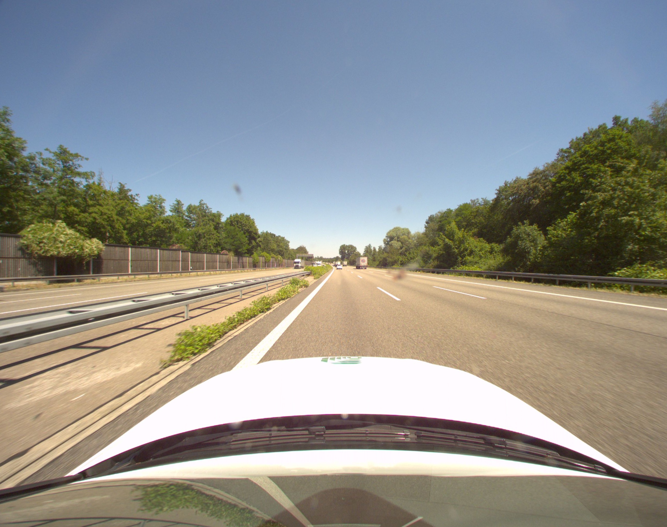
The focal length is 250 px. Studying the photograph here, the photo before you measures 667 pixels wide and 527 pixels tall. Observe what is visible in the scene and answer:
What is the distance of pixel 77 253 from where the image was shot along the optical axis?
21.1 metres

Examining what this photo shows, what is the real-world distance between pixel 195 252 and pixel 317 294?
37.7 m

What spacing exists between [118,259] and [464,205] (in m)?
72.6

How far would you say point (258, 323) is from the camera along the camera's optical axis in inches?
259

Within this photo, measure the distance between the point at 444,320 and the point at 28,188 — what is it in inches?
1195

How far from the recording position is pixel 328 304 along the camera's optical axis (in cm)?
973

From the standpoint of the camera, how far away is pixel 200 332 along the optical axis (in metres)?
4.74

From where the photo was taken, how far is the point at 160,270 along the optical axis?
33055mm

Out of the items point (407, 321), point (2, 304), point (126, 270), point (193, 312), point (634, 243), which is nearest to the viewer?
point (407, 321)

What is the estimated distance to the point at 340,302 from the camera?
1012cm

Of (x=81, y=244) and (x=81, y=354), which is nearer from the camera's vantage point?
(x=81, y=354)

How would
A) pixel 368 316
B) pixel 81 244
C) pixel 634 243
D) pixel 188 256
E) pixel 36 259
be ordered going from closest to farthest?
pixel 368 316
pixel 634 243
pixel 36 259
pixel 81 244
pixel 188 256

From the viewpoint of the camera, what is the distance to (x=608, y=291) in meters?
12.1

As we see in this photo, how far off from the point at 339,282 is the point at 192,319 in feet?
51.3

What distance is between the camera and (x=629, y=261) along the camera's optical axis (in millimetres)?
14401

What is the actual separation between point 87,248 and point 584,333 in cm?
3439

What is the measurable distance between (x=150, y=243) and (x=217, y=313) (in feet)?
125

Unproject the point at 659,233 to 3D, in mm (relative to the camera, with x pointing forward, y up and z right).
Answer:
(13723, 1542, 17690)

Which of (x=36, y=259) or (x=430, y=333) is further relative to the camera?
(x=36, y=259)

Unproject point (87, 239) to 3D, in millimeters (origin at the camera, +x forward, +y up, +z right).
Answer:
(25659, 2296, -25817)

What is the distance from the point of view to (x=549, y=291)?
1253 centimetres

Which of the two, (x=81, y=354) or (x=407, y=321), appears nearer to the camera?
(x=81, y=354)

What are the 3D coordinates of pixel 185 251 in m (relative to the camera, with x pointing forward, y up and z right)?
(40.17, 1.65, -24.52)
